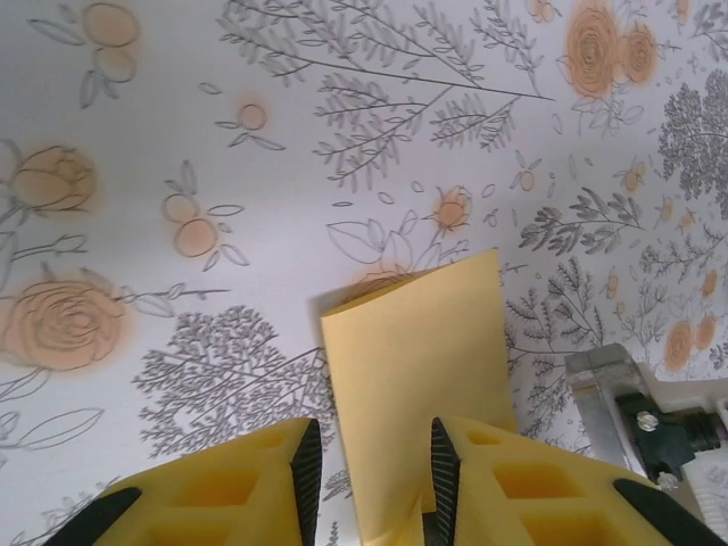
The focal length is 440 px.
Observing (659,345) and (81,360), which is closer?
(81,360)

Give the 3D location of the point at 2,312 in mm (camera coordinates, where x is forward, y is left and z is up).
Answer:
(116, 97, -10)

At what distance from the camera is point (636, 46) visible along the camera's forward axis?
0.783 feet

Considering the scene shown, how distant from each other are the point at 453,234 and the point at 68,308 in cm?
14.2

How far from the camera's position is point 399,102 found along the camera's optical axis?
0.553 feet

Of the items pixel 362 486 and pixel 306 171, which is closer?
pixel 306 171

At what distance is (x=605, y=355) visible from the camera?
0.167m

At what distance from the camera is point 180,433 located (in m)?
0.145

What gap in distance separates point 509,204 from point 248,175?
0.401ft

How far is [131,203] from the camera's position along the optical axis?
0.128 meters

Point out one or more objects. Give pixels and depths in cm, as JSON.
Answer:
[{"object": "counter", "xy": [172, 286], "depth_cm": 13.7}, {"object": "sheet", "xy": [415, 364], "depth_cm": 19.1}]

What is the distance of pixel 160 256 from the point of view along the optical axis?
13.4 centimetres

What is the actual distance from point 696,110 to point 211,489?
34.5cm

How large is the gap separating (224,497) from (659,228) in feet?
0.987

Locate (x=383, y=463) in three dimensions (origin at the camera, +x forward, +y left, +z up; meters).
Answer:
(0.192, -0.007, -0.082)

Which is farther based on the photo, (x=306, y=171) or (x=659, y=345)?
(x=659, y=345)

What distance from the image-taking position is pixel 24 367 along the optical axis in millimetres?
120

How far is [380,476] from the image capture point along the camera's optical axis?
0.622ft
